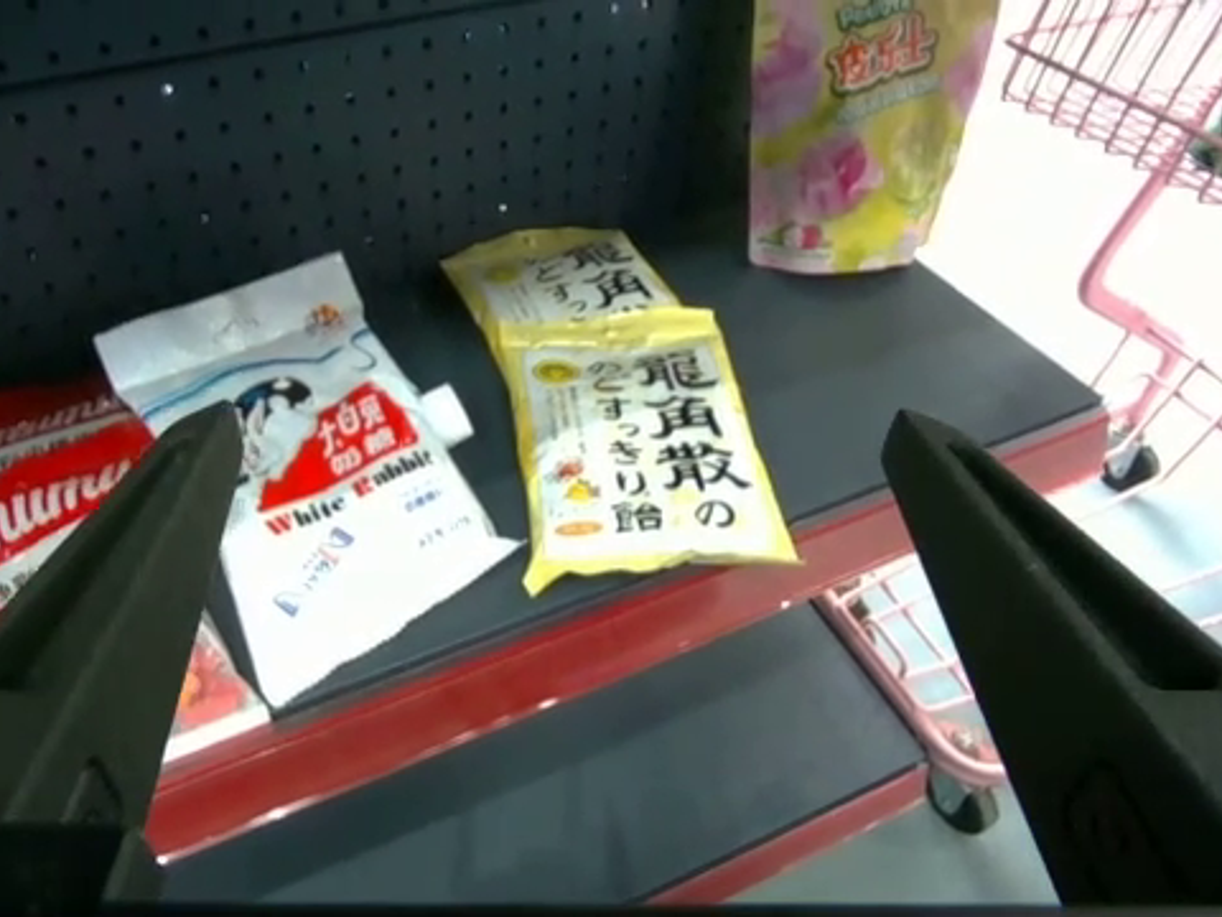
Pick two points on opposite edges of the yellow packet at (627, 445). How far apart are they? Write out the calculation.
True size ≈ 12.5 cm
Edges: (519, 459), (749, 430)
Apparent size = √((749 − 519)² + (459 − 430)²) = 232 px
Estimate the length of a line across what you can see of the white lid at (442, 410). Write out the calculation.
True size ≈ 3.3 cm
Edges: (431, 390), (462, 442)
Apparent size = √((462 − 431)² + (442 − 390)²) = 61 px
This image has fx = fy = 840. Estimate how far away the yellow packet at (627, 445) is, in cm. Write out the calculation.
Distance from the camera = focal length × true size ÷ apparent size = 840 × 12.5 ÷ 232 = 45.3 cm
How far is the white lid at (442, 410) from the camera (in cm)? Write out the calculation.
Distance from the camera = focal length × true size ÷ apparent size = 840 × 3.3 ÷ 61 = 45.4 cm
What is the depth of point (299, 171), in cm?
50.4
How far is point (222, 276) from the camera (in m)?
0.530
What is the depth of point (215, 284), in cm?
53.3
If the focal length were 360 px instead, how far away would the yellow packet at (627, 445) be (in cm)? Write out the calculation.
Distance from the camera = focal length × true size ÷ apparent size = 360 × 12.5 ÷ 232 = 19.4 cm
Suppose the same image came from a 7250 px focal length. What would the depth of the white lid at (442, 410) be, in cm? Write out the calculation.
Distance from the camera = focal length × true size ÷ apparent size = 7250 × 3.3 ÷ 61 = 392.2 cm
